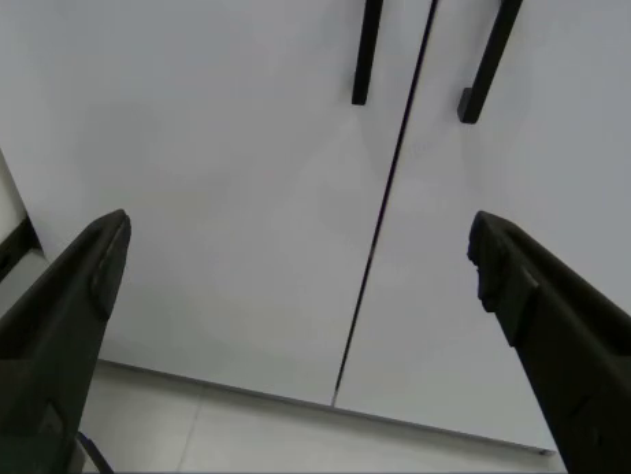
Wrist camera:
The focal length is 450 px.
nearer the camera? the surface at column 508, row 302 or the white cabinet doors at column 245, row 167 The surface at column 508, row 302.
In terms of depth, which comes first from the camera: the surface at column 613, row 265 or the surface at column 541, row 25? The surface at column 541, row 25.
What's the depth of the surface at column 393, row 132 in this frame in mm? Approximately 373 millimetres.
Which is closer: the surface at column 360, row 396, the surface at column 212, row 223? The surface at column 212, row 223.
For the log: distance between the surface at column 393, row 132 and the white cabinet doors at column 245, row 167 in mm? Approximately 136 millimetres.
Looking at this photo, what's the depth of the surface at column 97, row 108 in mm? Approximately 380 millimetres.
Measure the surface at column 212, row 223 to the surface at column 541, row 25, straight line. I need it in mm. Approximately 327 millimetres.
